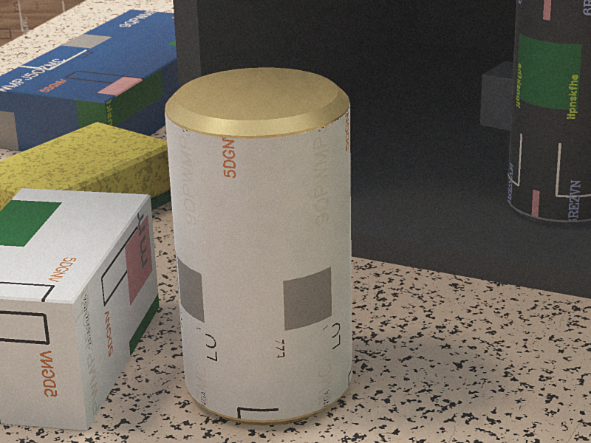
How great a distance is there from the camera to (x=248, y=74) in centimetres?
46.1

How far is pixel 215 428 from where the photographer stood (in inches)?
18.37

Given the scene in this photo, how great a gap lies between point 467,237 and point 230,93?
18.2 cm

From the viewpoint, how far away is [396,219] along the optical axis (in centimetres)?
60.2

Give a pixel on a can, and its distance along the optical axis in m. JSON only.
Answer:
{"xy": [262, 241], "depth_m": 0.431}

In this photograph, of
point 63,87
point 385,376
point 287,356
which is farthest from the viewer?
point 63,87

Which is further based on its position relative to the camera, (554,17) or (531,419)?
(554,17)

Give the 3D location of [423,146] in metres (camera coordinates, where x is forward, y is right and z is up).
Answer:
(0.689, 0.071, 0.042)

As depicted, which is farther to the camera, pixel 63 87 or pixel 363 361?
pixel 63 87

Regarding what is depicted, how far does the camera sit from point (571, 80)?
556mm

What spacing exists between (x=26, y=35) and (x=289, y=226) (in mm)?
585

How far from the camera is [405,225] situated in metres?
0.596

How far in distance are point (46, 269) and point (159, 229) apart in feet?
0.542

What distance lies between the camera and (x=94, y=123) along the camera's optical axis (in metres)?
0.681

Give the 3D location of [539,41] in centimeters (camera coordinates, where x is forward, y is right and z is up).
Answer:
(55.6, 10.9, 8.1)

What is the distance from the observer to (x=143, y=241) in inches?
20.64

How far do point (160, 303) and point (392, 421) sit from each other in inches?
5.42

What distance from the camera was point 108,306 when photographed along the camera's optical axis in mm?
483
